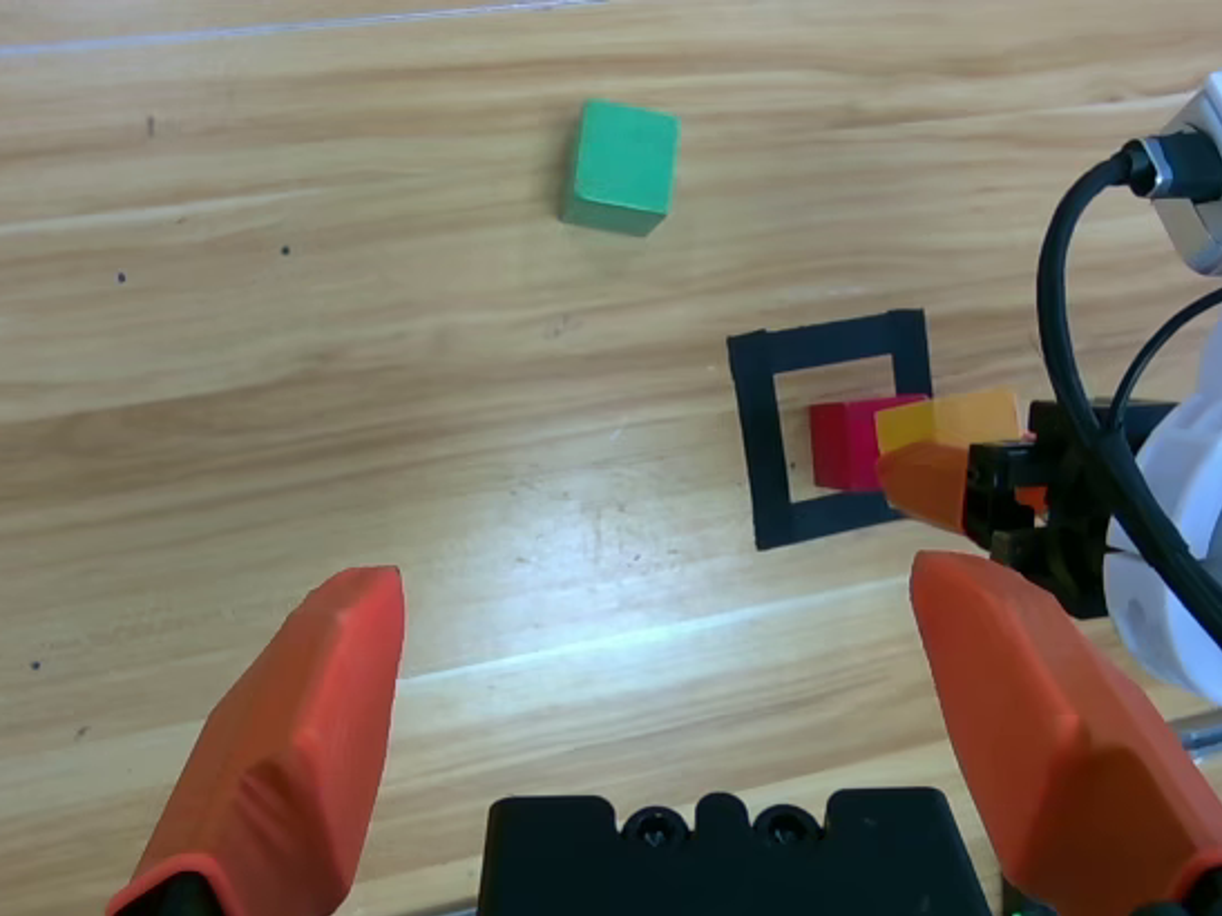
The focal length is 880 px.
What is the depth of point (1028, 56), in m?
0.426
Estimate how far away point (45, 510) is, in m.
0.366
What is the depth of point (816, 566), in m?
0.434
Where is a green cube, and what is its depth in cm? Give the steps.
Position in the image: (626, 164)
Edge pixels: (610, 230), (633, 107)
Apparent size = sqrt((633 - 610)**2 + (230 - 107)**2) = 125 px
Actual size ~ 5.0 cm
Distance from the camera = focal length * actual size / apparent size = 880 * 5.0 / 125 = 35.2 cm
